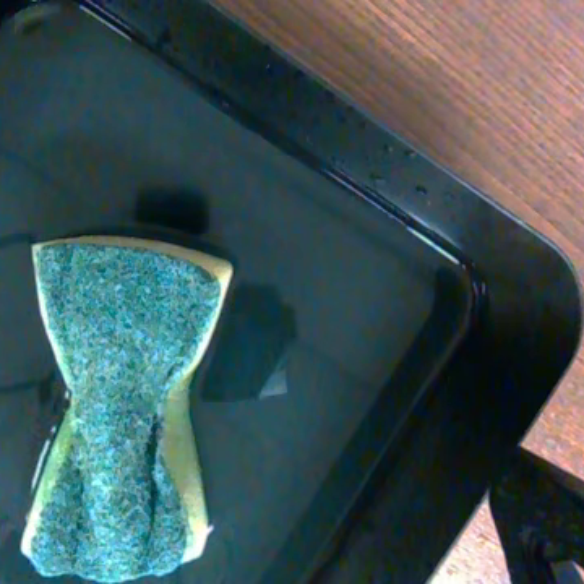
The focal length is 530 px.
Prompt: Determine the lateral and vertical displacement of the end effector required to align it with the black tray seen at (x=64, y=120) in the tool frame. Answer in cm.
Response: 5 centimeters to the left, 5 centimeters up

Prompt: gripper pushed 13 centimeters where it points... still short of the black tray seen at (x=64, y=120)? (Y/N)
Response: N

